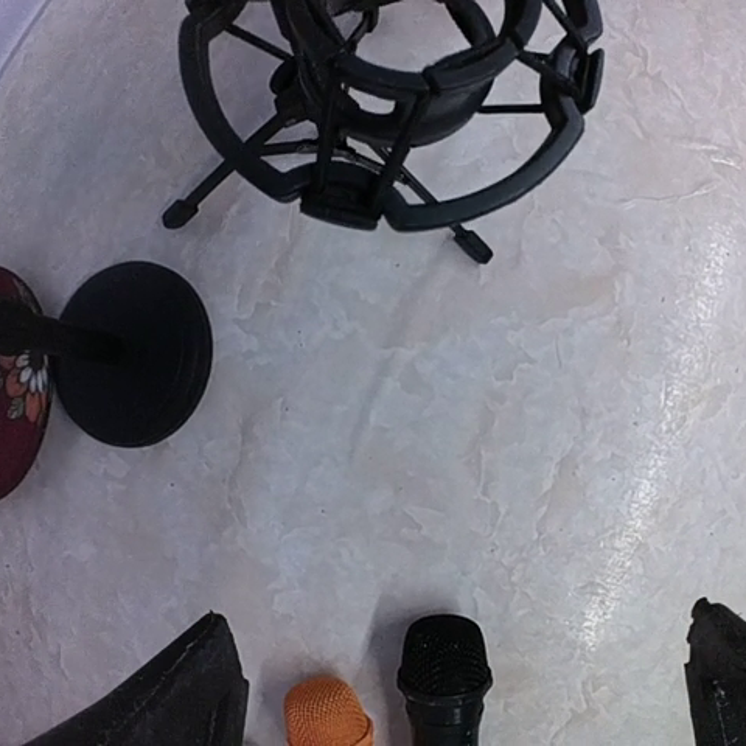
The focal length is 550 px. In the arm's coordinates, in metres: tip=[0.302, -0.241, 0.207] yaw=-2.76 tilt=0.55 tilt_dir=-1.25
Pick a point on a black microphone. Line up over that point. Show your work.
Black microphone: at (443, 676)
Spot straight below the gripper: (448, 502)
Gap right in the picture ≈ -0.006 m
Gap up in the picture ≈ -0.085 m
Picture right, in the arm's axes = (cos(yaw), sin(yaw)) = (cos(-2.76), sin(-2.76)) = (-0.928, -0.372)
Picture up, in the arm's axes = (-sin(yaw), cos(yaw)) = (0.372, -0.928)
Move = gap right × picture right + gap up × picture up = -0.006 × (-0.928, -0.372) + (-0.085) × (0.372, -0.928) = (-0.026, 0.081) m
Target = tip + move = (0.302, -0.241) + (-0.026, 0.081) = (0.276, -0.160) m
Distance to move = √((-0.026)² + 0.081²) = 0.085 m
Lined up before moving (within 0.02 m)? 0.085 ≥ 0.02, so no
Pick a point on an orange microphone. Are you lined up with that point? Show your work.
Orange microphone: at (322, 707)
Spot straight below the gripper: (448, 502)
Gap right in the picture ≈ -0.070 m
Gap up in the picture ≈ -0.107 m
Picture right, in the arm's axes = (cos(yaw), sin(yaw)) = (cos(-2.76), sin(-2.76)) = (-0.928, -0.372)
Picture up, in the arm's axes = (-sin(yaw), cos(yaw)) = (0.372, -0.928)
Move = gap right × picture right + gap up × picture up = -0.070 × (-0.928, -0.372) + (-0.107) × (0.372, -0.928) = (0.025, 0.125) m
Target = tip + move = (0.302, -0.241) + (0.025, 0.125) = (0.327, -0.116) m
Distance to move = √(0.025² + 0.125²) = 0.127 m
Lined up (within 0.02 m)? 0.127 ≥ 0.02, so no
